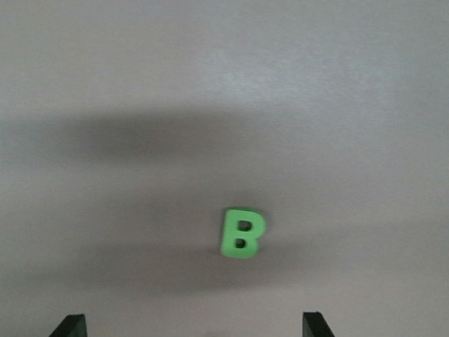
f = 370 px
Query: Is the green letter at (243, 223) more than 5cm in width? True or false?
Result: false
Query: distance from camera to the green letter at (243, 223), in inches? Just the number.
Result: 9.2
